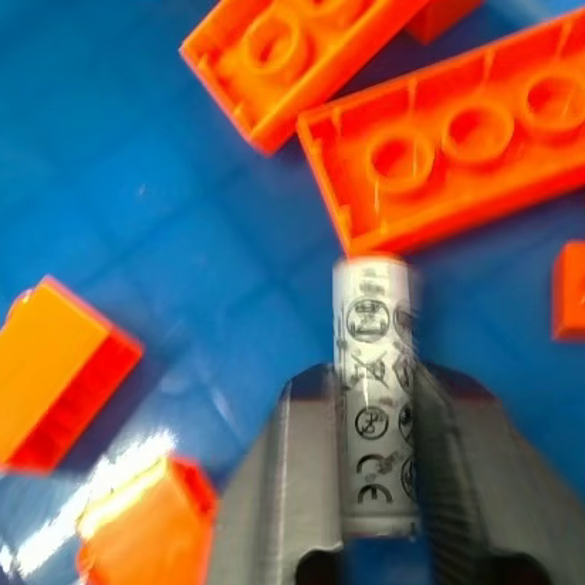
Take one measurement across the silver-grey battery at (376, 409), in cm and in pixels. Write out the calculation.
Real span ~ 4.8 cm
Opposite edges: (373, 257), (379, 535)
Span in the image = sqrt((379 - 373)**2 + (535 - 257)**2) = 278 px
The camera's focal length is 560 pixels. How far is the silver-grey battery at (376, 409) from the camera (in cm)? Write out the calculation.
Distance = focal length * real span / span in the image = 560 * 4.8 / 278 = 9.7 cm
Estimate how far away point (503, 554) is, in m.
0.060
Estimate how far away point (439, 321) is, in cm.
10.9
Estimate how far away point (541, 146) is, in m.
0.105
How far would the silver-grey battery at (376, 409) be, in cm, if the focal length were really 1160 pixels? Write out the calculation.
Distance = focal length * real span / span in the image = 1160 * 4.8 / 278 = 20.0 cm
